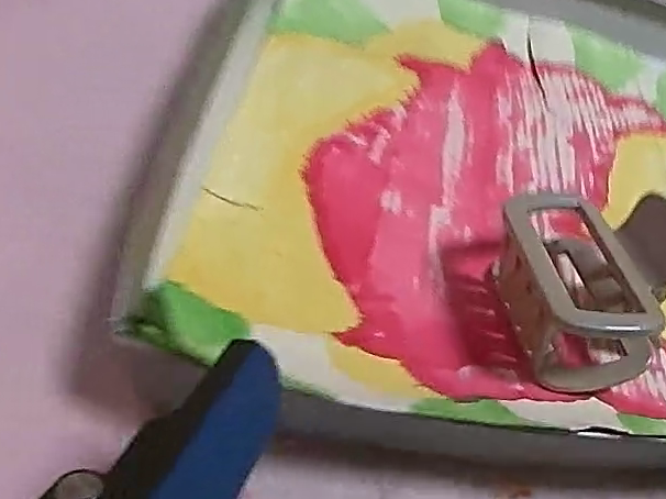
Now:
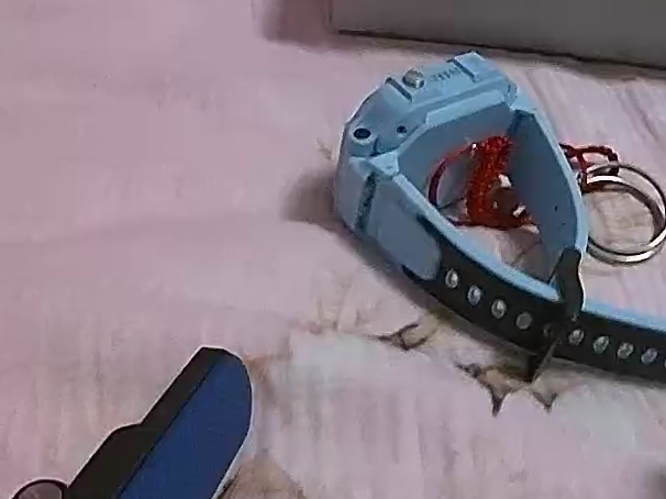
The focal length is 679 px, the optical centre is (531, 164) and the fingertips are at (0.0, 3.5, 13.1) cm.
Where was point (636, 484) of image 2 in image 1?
out of view
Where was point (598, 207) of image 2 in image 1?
out of view
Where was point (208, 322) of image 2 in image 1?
out of view
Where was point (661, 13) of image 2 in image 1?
[572, 446]
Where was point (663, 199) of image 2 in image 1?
out of view
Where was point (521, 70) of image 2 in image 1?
[375, 497]
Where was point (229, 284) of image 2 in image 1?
out of view
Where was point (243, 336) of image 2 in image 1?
out of view
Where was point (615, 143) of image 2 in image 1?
out of view
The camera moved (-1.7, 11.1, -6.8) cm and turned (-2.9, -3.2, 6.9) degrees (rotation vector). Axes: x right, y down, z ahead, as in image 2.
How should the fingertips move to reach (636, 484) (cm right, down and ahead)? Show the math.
Same point in image 1: out of view, so can't triangulate
Depth ≈ 11.2 cm
Right of the camera ≈ 1.9 cm
Down from the camera ≈ 5.8 cm
Offset = (right, down, depth) - fingertips = (1.9, 5.8, 11.2) - (0.0, 3.5, 13.1) = (1.9, 2.3, -1.9) cm
Would the fingertips close on that exact spot? maybe
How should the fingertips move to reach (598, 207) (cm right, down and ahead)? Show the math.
Same point in image 1: out of view, so can't triangulate
Depth ≈ 18.5 cm
Right of the camera = (x - centre x) · depth / focal length = (598 - 531) · 18.5 / 679 = 1.8 cm
Down from the camera = (y - centre y) · depth / focal length = (207 - 164) · 18.5 / 679 = 1.2 cm
Offset = (right, down, depth) - fingertips = (1.8, 1.2, 18.5) - (0.0, 3.5, 13.1) = (1.8, -2.3, 5.4) cm
Would the fingertips close on that exact spot? no
